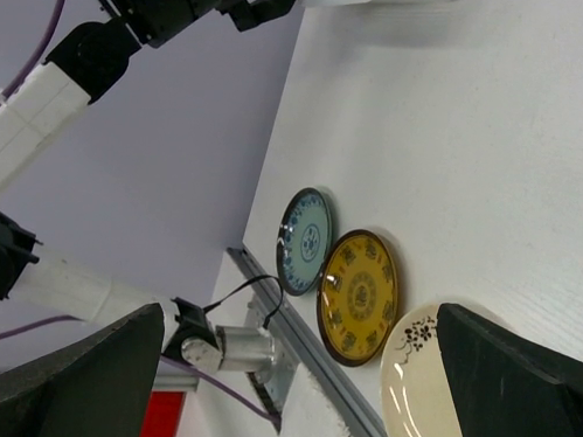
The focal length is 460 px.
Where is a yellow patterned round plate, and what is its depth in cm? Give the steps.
Location: (359, 289)
Edges: (357, 230), (357, 365)
Size in the image = 365 - 230 = 135 px
Real size ~ 14.7 cm
Depth = focal length * real size / size in the image = 460 * 14.7 / 135 = 50.1 cm
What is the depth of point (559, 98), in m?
0.337
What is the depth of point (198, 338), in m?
0.606
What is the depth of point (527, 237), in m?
0.344
